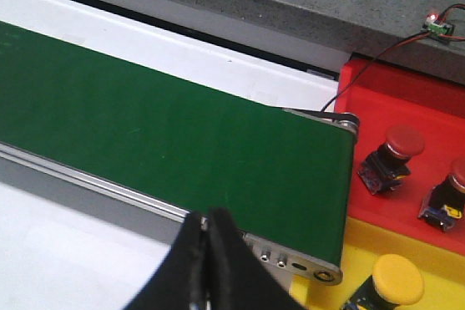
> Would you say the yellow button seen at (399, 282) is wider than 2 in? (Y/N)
N
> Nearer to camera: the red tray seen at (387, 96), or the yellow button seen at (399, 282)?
the yellow button
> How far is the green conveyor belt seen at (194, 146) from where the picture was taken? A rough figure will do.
0.38 m
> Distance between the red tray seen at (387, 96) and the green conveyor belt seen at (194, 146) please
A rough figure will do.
0.32 m
